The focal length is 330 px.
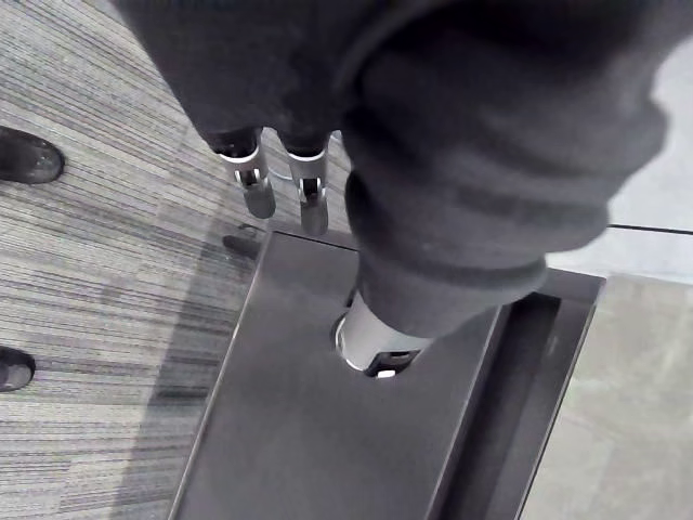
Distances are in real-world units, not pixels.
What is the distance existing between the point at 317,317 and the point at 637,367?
0.229m

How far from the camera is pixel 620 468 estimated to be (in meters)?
0.139

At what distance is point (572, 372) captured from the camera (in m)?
0.154

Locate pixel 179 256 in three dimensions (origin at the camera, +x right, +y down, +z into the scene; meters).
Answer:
(-0.323, -0.028, 0.593)

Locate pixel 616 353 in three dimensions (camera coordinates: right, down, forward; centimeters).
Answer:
(11.8, 3.7, 14.7)

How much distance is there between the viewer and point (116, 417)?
595 mm

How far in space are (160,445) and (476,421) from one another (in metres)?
0.720

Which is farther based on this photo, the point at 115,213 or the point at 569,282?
the point at 115,213

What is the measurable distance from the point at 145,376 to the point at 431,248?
71.4 cm

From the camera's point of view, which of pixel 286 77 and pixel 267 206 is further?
pixel 267 206

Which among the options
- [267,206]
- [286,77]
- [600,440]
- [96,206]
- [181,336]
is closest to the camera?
[286,77]

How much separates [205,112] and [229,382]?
15.20 inches

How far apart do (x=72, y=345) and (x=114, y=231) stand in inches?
7.82

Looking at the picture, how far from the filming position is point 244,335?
0.410 meters

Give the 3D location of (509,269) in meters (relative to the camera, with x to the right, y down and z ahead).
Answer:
(0.031, 0.000, 0.065)

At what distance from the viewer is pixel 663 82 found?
55.5 cm

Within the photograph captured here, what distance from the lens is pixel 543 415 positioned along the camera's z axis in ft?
0.516

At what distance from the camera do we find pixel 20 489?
52.7cm

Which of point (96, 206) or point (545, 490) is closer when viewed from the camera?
point (545, 490)

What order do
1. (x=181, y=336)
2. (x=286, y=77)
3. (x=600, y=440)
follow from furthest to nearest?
(x=181, y=336)
(x=600, y=440)
(x=286, y=77)

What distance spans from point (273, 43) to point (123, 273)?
0.621 m

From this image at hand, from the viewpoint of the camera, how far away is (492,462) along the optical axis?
168 mm

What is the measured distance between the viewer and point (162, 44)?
0.063m
